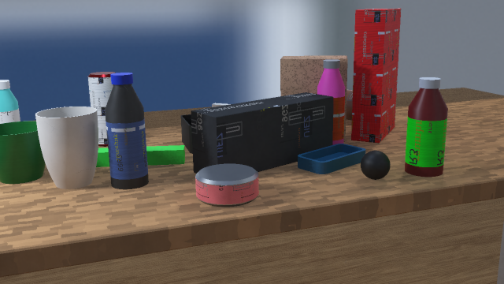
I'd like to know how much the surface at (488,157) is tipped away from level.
0 degrees
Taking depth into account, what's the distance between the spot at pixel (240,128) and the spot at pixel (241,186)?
13.1 centimeters
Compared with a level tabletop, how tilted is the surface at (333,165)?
89 degrees
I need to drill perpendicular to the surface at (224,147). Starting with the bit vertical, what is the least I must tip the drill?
90 degrees
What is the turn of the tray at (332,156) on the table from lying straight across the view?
42 degrees
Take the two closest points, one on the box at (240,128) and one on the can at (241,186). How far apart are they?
1.7 centimeters
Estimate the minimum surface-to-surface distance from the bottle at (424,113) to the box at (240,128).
14.0 centimeters
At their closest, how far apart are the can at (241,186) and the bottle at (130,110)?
9.0 centimeters
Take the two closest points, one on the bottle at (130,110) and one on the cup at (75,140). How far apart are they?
1.5 centimeters
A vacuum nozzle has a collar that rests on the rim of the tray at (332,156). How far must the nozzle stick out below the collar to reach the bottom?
1.4 centimeters
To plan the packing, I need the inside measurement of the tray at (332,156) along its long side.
10.3 centimeters
